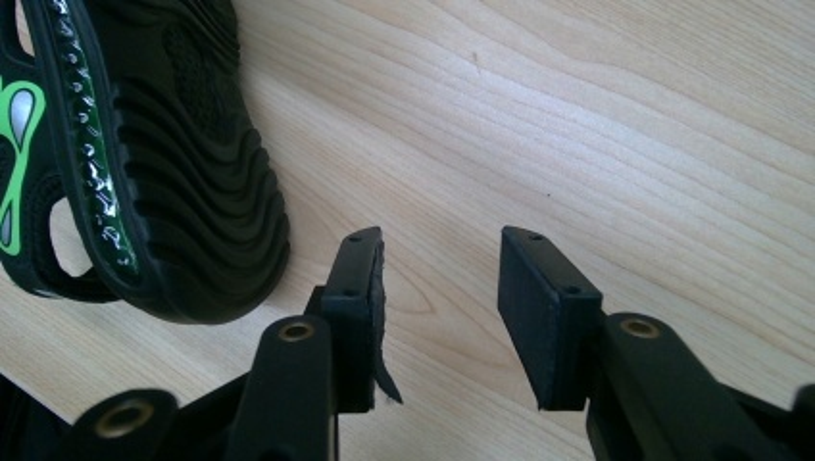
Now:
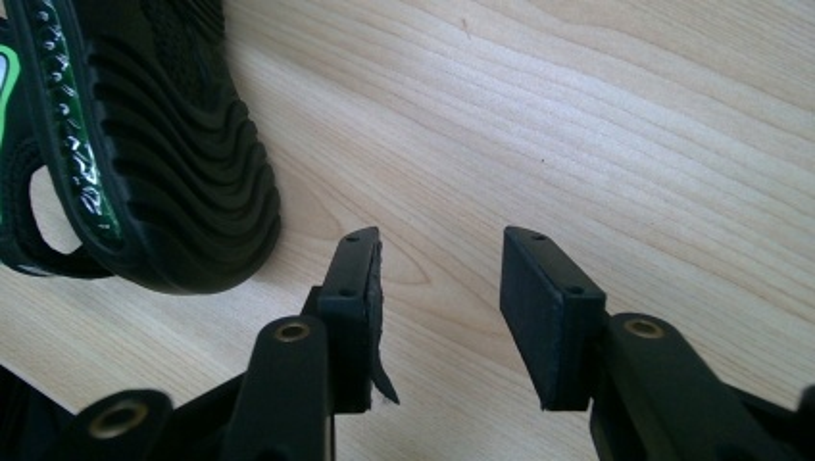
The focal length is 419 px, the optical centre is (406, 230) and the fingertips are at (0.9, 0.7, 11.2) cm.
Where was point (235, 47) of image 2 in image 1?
[249, 72]
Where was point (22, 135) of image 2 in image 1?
[44, 168]
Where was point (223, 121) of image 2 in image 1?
[238, 153]
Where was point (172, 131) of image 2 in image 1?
[190, 168]
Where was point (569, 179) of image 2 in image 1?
[574, 214]
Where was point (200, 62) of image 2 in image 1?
[216, 93]
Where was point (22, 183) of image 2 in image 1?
[42, 214]
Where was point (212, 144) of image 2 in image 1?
[227, 177]
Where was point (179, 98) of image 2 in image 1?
[196, 133]
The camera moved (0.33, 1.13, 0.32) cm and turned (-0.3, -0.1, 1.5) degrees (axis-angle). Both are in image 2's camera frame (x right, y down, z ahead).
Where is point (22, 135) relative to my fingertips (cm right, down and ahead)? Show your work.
In image 1: (44, 168)
Lens distortion: small
With the camera's turn undone = (44, 168) rotated by (0.3, 0.1, -1.5) degrees = (43, 175)
Disparity in y = 175 - 135 = 40 px
Pixels from centre = 175 - 230 = -55 px
Depth = (focal length * move down - pixels from centre * move ahead) / disparity = (419 * 1.13 - (-55) * 0.32) / 40 = (473.47 - (-17.6)) / 40 = 491.07 / 40 = 12.3 cm
Right of the camera = (x - centre x) * depth / focal length = (22 - 406) * 12.3 / 419 = -11.3 cm
Down from the camera = (y - centre y) * depth / focal length = (135 - 230) * 12.3 / 419 = -2.8 cm
Offset = (right, down, depth) - fingertips = (-11.3, -2.8, 12.3) - (0.9, 0.7, 11.2) = (-12.2, -3.5, 1.1) cm
Between the fingers? no
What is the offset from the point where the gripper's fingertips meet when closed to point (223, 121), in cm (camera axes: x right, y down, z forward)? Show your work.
In image 1: (238, 153)
Lens distortion: small
With the camera's turn undone = (238, 153) rotated by (0.3, 0.1, -1.5) degrees = (237, 155)
Disparity in y = 155 - 121 = 34 px
Pixels from centre = 155 - 230 = -75 px
Depth = (focal length * move down - pixels from centre * move ahead) / disparity = (419 * 1.13 - (-75) * 0.32) / 34 = (473.47 - (-24)) / 34 = 497.47 / 34 = 14.6 cm
Right of the camera = (x - centre x) * depth / focal length = (223 - 406) * 14.6 / 419 = -6.4 cm
Down from the camera = (y - centre y) * depth / focal length = (121 - 230) * 14.6 / 419 = -3.8 cm
Offset = (right, down, depth) - fingertips = (-6.4, -3.8, 14.6) - (0.9, 0.7, 11.2) = (-7.3, -4.5, 3.4) cm
Between the fingers? no
